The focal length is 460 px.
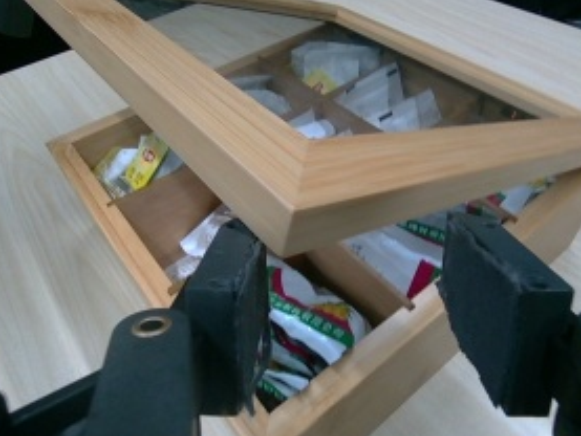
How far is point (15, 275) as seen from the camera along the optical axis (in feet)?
1.008

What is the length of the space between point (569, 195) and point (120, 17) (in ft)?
0.688

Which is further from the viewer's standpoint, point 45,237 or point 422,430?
point 45,237

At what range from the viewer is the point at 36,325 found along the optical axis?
27.9 cm

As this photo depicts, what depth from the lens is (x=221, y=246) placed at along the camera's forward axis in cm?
8.3

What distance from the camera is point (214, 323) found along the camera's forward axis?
70 mm

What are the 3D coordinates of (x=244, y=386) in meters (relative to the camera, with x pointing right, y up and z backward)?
(-0.007, -0.027, -0.074)

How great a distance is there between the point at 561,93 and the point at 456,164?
359 mm

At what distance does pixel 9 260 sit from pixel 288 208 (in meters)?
0.308

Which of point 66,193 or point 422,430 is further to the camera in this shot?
point 66,193

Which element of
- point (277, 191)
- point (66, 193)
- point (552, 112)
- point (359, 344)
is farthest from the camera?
point (66, 193)

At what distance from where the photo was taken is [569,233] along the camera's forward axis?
0.255 meters

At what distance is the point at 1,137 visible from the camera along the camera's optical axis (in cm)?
42.0

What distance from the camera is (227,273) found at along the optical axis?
0.241 feet

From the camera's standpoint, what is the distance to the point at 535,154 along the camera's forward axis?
0.155 meters

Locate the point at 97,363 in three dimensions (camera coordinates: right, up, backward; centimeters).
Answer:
(-10.6, -8.1, -25.8)

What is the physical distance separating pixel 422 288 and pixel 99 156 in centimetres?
21.2

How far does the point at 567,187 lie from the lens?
214 mm

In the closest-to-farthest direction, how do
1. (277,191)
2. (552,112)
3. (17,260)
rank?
(277,191) < (552,112) < (17,260)

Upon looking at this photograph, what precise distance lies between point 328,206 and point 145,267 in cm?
14.7

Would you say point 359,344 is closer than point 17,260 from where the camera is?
Yes

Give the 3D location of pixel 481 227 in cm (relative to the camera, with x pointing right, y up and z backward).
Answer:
(3.7, -0.2, -8.6)

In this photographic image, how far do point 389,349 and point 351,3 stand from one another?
1.643 feet
